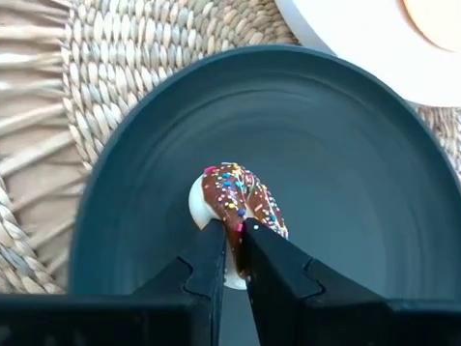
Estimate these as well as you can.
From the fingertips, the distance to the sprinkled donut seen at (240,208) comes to 1 cm.
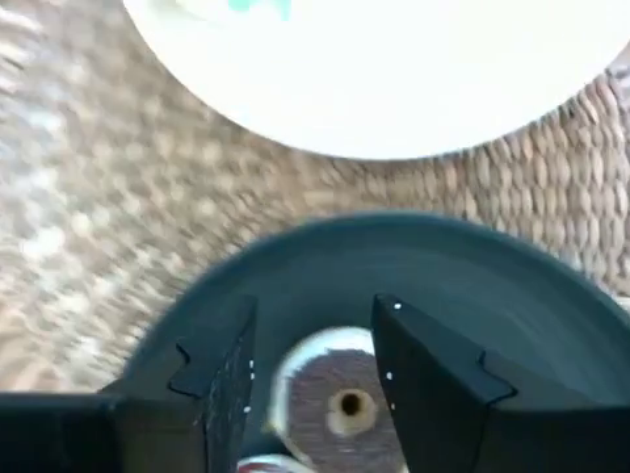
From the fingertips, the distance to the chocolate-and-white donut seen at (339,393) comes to 5 cm.
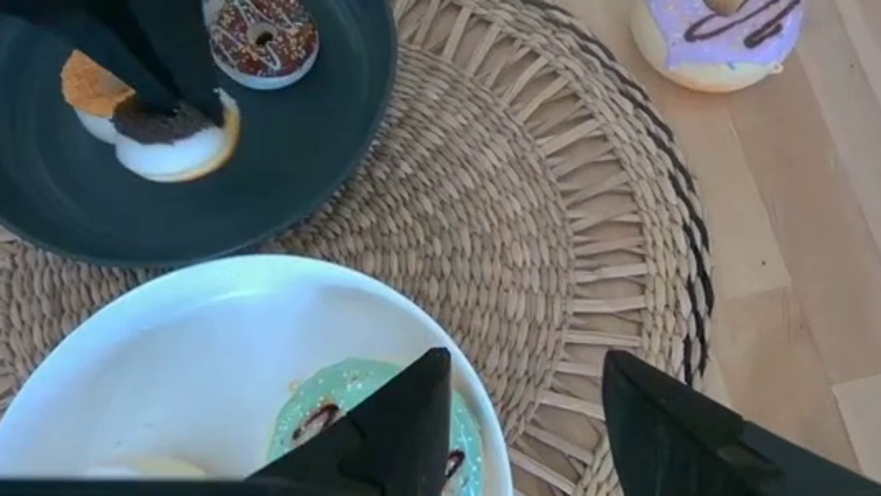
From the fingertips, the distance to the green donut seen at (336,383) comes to 11 cm.
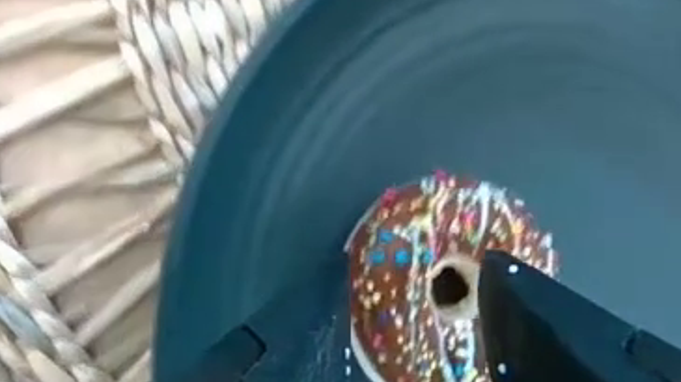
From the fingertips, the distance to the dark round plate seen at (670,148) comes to 10 cm.
